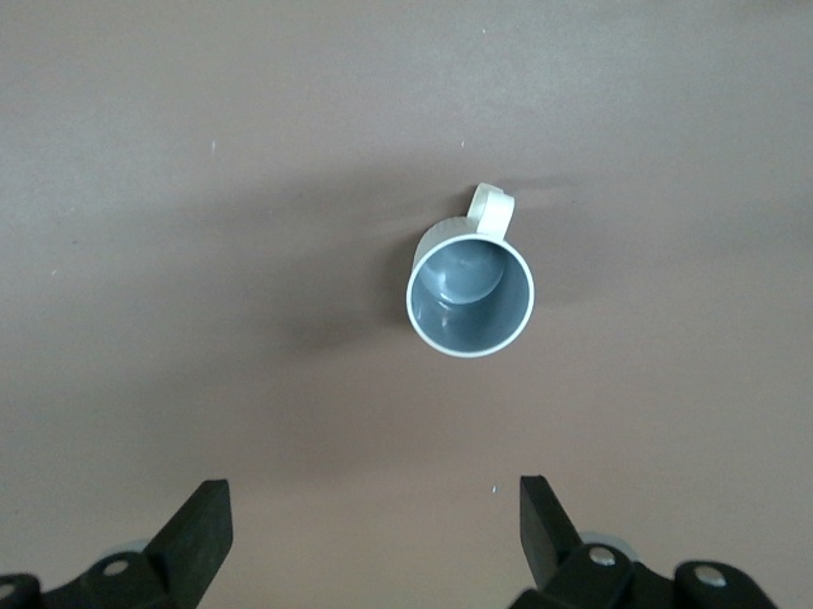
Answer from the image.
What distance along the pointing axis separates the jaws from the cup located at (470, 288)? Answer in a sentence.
Moving straight along its axis, the tool tip reaches the level of the cup located at (470, 288) after 26.2 cm.
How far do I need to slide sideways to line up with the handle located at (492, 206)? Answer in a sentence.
The horizontal offset in the image from the tool tip to the handle located at (492, 206) is 6.9 cm right.
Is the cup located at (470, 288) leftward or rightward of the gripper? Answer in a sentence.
In the photo, the cup located at (470, 288) is found to the right of the gripper.
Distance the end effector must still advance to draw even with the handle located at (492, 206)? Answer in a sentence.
Ignoring sideways offset, the handle located at (492, 206) is ahead of the fingertips along the approach axis by 18.7 cm.
